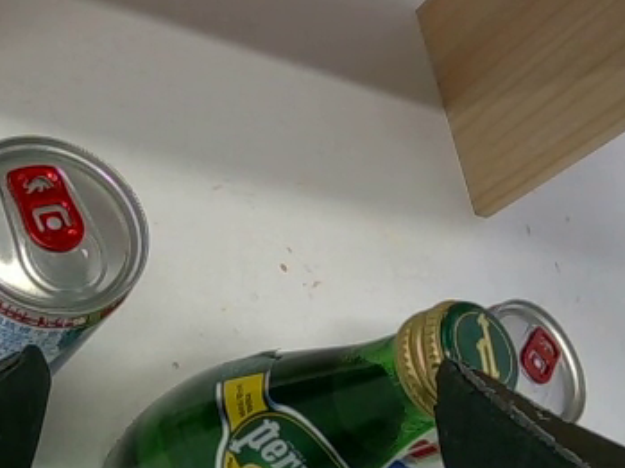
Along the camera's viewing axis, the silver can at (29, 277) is 6.5 in out.
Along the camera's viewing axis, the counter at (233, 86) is 17.0 in out.
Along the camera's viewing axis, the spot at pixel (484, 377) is 5.1 in out.
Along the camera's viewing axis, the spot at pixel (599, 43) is 18.1 in out.
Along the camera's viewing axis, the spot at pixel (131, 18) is 16.1 in out.
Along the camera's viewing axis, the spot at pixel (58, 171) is 7.1 in out.
